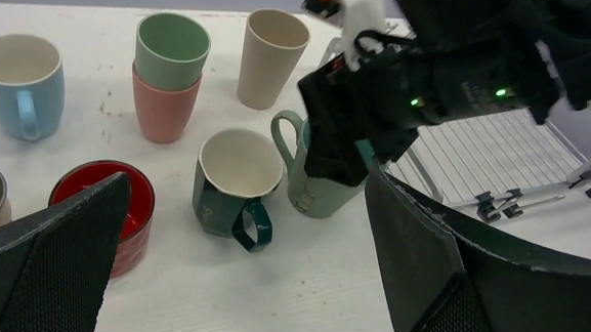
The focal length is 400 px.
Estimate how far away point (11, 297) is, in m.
0.08
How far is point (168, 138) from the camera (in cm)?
50.6
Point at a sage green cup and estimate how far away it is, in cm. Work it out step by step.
Position in the image: (173, 44)
Edge pixels: (167, 91), (176, 14)
Size in pixels = √((176 − 167)² + (91 − 14)²) = 78 px
Actual size ≈ 8.8 cm
Depth = focal length × actual size / size in pixels = 400 × 8.8 / 78 = 45.1 cm
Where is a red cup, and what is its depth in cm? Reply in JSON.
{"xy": [134, 235], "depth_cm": 34.4}
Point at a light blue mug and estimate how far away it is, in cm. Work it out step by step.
Position in the image: (18, 68)
Edge pixels: (8, 35), (42, 138)
Size in pixels = √((42 − 8)² + (138 − 35)²) = 108 px
Actual size ≈ 11.7 cm
Depth = focal length × actual size / size in pixels = 400 × 11.7 / 108 = 43.3 cm
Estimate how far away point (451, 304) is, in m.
0.08
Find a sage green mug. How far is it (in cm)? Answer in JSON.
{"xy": [317, 198], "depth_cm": 46.1}
